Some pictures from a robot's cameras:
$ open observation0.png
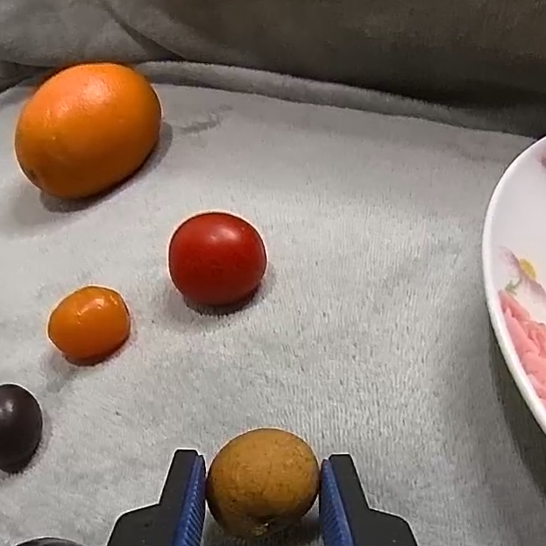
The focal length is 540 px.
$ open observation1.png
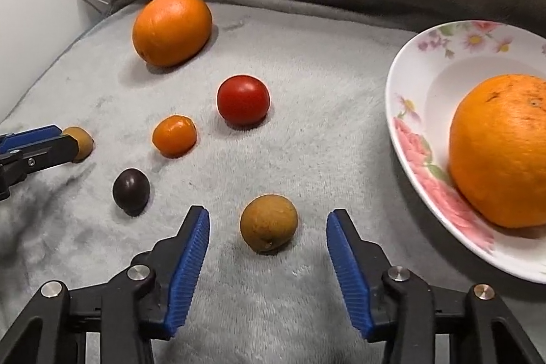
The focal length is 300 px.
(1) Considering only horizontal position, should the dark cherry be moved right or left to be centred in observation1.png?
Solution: Right.
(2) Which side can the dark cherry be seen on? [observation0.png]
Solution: Left.
